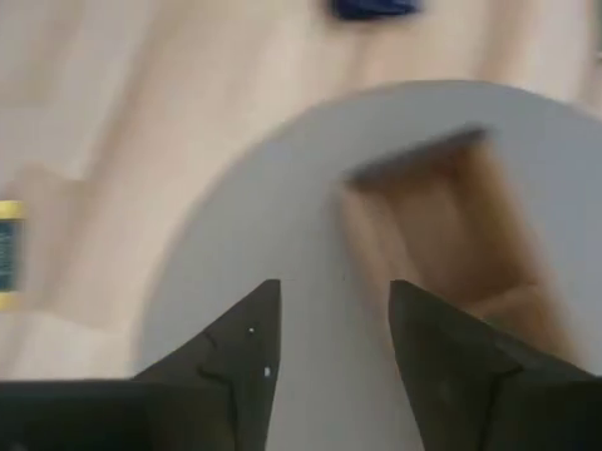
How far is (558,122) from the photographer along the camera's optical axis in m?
0.253

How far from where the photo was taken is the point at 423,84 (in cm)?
25.6

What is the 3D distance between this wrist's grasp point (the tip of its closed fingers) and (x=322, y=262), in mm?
132

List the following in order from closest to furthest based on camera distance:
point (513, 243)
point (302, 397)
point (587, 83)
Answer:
point (513, 243) → point (302, 397) → point (587, 83)

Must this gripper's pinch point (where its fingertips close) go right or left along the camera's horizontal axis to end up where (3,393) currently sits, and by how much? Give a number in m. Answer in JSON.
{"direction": "left", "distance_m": 0.036}

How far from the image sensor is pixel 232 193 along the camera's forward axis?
0.246m

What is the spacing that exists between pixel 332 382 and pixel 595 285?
6.59 inches

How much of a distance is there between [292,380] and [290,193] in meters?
0.109

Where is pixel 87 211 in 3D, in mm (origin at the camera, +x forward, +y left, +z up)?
(246, 130, 9)

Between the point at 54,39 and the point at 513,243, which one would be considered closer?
the point at 513,243

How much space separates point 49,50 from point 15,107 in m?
0.042

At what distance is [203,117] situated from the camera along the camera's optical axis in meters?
0.253

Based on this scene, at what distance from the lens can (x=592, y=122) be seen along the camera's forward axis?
25.3 cm

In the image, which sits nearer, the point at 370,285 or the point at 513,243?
the point at 513,243

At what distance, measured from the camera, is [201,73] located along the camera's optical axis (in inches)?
10.12

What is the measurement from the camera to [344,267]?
0.789ft

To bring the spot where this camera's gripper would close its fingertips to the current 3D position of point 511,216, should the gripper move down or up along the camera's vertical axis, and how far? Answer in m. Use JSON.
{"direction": "up", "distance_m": 0.024}

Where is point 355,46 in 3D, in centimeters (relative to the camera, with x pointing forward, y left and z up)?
(25.9, -3.5, 11.4)

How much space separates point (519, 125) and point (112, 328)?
277mm

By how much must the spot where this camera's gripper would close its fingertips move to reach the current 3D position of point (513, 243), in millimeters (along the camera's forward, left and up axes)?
(92, -95, 10)

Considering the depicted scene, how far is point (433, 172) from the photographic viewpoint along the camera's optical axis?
0.750 feet

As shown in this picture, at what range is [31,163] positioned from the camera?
25.0 centimetres

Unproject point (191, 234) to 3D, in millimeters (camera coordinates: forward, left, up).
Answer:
(243, 66, -6)

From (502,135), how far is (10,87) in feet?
1.020

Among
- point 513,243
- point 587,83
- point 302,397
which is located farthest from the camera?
point 587,83

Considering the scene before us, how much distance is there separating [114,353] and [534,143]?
28.4 centimetres

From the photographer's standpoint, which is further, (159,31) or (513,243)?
(159,31)
